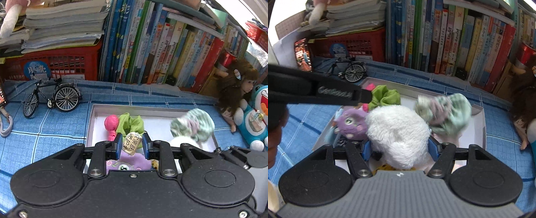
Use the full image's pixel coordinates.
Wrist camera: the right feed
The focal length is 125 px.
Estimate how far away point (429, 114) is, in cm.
18.0
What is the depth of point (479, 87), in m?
0.353
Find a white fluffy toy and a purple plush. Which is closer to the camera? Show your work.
White fluffy toy: at (398, 134), depth ≈ 11.9 cm
Purple plush: at (351, 124), depth ≈ 18.6 cm
Depths: 11.9 < 18.6
Closer: white fluffy toy
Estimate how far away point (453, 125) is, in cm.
16.7
